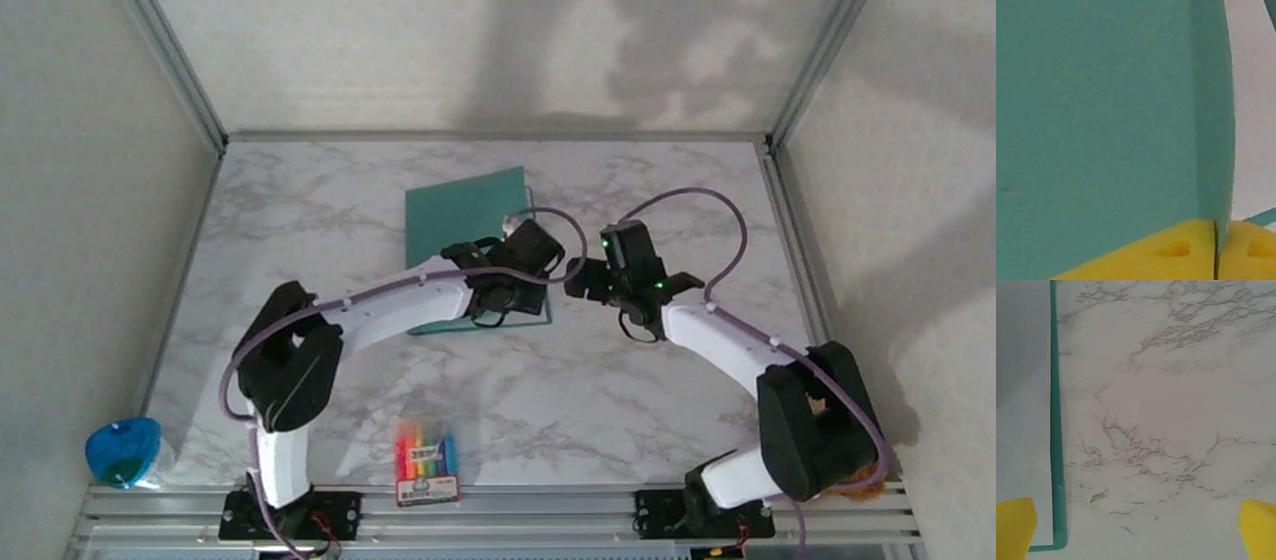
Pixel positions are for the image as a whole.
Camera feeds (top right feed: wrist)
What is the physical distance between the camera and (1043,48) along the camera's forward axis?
0.180 m

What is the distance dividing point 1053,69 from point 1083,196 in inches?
1.67

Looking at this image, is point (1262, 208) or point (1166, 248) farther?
point (1262, 208)

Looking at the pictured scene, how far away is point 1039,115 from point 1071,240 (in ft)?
0.137

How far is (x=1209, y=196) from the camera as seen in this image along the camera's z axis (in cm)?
17.6

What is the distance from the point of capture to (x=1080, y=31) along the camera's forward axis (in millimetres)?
179

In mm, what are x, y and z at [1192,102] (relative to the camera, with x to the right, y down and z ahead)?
(19, -12, 177)

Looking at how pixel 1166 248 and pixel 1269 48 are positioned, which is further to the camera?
pixel 1269 48

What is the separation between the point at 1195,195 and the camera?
0.177 meters

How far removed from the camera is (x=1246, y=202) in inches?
7.08

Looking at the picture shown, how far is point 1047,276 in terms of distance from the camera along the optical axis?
0.605ft

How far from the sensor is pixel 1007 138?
184 mm

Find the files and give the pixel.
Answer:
(1261, 156)

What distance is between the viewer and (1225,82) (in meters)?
0.177

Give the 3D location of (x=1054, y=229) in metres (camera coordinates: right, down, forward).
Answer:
(-0.026, 0.029, 0.184)

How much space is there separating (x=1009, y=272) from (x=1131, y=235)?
4.2 cm

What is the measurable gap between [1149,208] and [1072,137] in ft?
0.112
